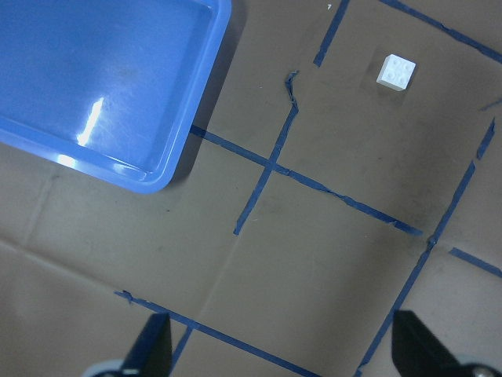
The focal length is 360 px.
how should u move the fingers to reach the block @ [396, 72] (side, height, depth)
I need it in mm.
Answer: 158 to the right, 170 up, 287 forward
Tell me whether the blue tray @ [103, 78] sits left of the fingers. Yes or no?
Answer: Yes.
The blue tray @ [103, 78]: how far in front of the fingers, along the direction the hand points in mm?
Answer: 306
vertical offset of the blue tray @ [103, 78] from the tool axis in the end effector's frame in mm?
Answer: 167 up
